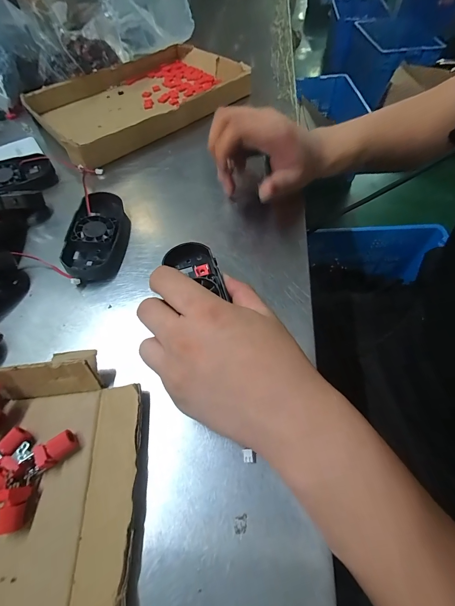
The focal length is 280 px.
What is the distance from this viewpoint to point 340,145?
32.5cm

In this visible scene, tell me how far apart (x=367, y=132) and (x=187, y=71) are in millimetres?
395

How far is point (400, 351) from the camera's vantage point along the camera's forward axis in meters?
0.512

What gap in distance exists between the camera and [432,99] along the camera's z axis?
34.2 cm

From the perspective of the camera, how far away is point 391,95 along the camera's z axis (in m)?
1.794

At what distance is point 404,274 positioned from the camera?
3.760ft

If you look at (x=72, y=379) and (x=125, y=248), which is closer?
(x=72, y=379)

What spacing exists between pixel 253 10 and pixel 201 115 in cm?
102.4

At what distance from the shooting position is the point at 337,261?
1078mm

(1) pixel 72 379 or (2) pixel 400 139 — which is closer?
(1) pixel 72 379

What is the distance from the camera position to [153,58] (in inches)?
21.24

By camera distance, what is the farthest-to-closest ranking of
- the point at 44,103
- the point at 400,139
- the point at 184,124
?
the point at 44,103, the point at 184,124, the point at 400,139

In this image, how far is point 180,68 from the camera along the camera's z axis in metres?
0.550

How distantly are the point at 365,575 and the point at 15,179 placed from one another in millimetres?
517

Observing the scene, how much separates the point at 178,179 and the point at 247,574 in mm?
436

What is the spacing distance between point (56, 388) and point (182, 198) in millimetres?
253

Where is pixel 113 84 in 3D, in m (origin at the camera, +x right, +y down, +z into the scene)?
(-0.212, -0.407, 0.528)

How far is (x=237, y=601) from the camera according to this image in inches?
9.45

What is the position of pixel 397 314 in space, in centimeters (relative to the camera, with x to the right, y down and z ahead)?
(31.8, 2.1, 53.1)

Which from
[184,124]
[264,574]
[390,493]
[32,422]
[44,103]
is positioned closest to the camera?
[390,493]

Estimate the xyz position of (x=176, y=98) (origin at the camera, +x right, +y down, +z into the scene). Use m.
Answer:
(-0.088, -0.352, 0.487)

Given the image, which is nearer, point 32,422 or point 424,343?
point 32,422

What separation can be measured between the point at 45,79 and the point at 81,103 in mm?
99
